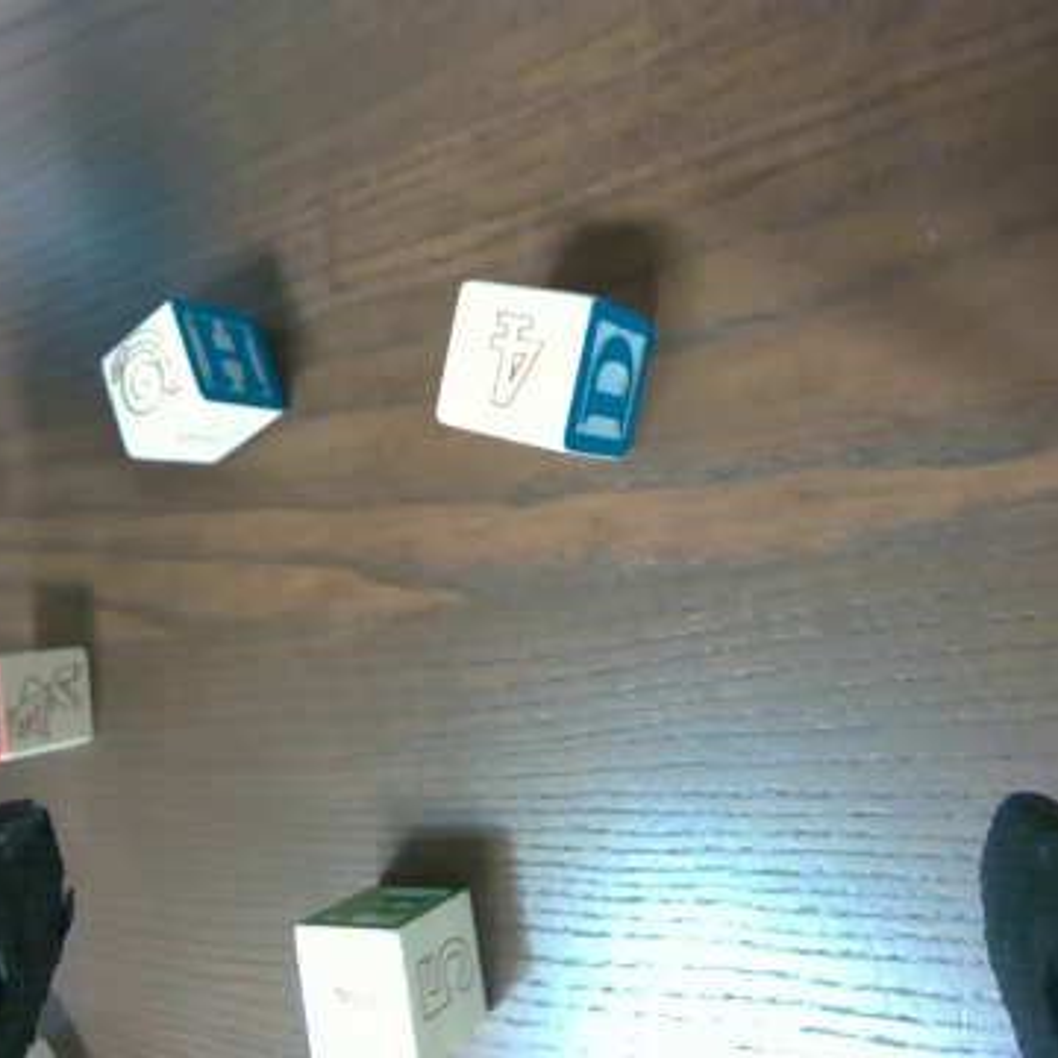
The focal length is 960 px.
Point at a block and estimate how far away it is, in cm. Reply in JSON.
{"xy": [548, 354], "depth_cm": 18.1}
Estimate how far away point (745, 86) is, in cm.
19.2
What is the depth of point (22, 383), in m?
0.321
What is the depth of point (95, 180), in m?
0.301
